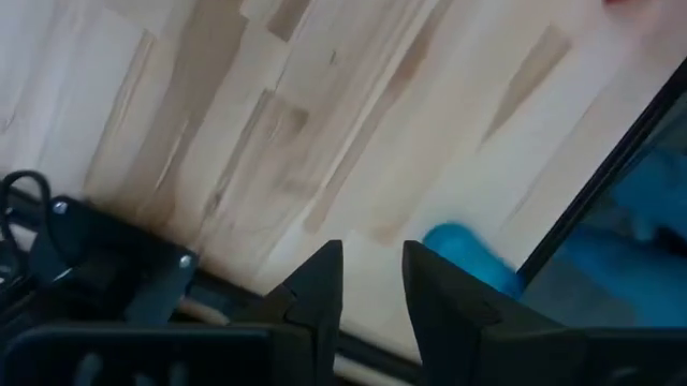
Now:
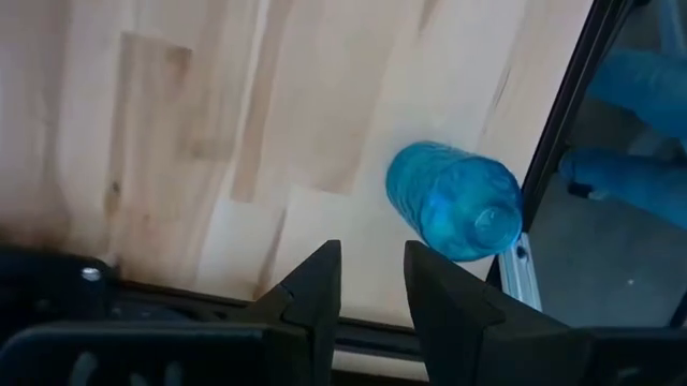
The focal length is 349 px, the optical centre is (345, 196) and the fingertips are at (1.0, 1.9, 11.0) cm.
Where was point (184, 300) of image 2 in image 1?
[239, 292]
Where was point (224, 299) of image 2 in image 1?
[258, 295]
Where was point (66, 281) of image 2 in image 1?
[161, 259]
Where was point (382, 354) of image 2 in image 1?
[389, 378]
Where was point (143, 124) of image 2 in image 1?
[255, 158]
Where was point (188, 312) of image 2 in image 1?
[241, 304]
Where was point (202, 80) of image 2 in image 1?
[309, 138]
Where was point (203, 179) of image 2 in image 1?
[285, 208]
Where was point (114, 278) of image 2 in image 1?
[195, 265]
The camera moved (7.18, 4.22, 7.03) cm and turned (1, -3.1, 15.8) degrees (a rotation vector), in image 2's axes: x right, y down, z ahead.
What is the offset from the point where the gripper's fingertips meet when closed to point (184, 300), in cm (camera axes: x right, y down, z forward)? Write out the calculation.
In image 1: (239, 292)
Lens distortion: small
With the camera's turn undone = (239, 292) rotated by (-1, 3.1, -15.8) degrees = (289, 320)
Shift in x = 289 − 184 = 105 px
Pixels from centre = 289 − 345 = -56 px
Depth = (focal length × move right − pixels from centre × move ahead) ÷ shift = (349 × 7.18 − (-56) × 7.03) ÷ 105 = (2505.82 − (-393.68)) ÷ 105 = 2899.5 ÷ 105 = 27.6 cm
Right of the camera ≈ -12.9 cm
Down from the camera ≈ 8.4 cm
From the fingertips = (right, down, depth) − fingertips = (-12.9, 8.4, 27.6) − (1.0, 1.9, 11.0) = (-13.9, 6.5, 16.6) cm
Between the fingers? no
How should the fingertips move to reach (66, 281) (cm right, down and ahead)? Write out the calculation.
In image 1: (161, 259)
Lens distortion: small
With the camera's turn undone = (161, 259) rotated by (-1, 3.1, -15.8) degrees = (208, 308)
Shift in x = 208 − 66 = 142 px
Pixels from centre = 208 − 345 = -137 px
Depth = (focal length × move right − pixels from centre × move ahead) ÷ shift = (349 × 7.18 − (-137) × 7.03) ÷ 142 = (2505.82 − (-963.11)) ÷ 142 = 3468.93 ÷ 142 = 24.4 cm
Right of the camera ≈ -19.9 cm
Down from the camera ≈ 6.1 cm
From the fingertips = (right, down, depth) − fingertips = (-19.9, 6.1, 24.4) − (1.0, 1.9, 11.0) = (-20.9, 4.2, 13.4) cm
Between the fingers? no
